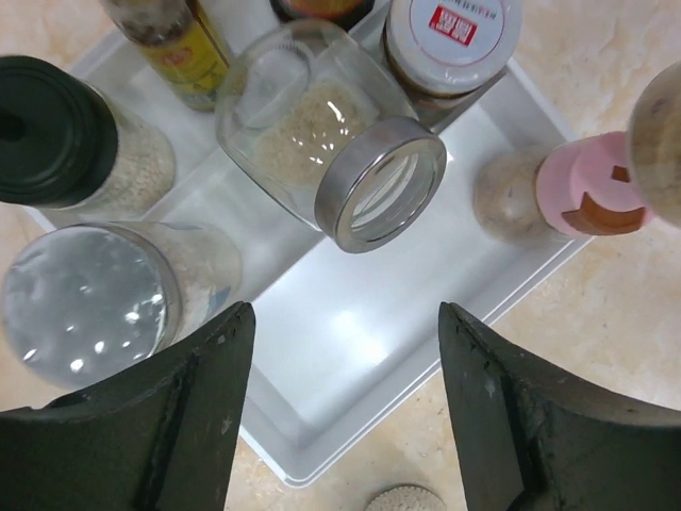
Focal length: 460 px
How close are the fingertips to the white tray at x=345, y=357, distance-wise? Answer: 17.4cm
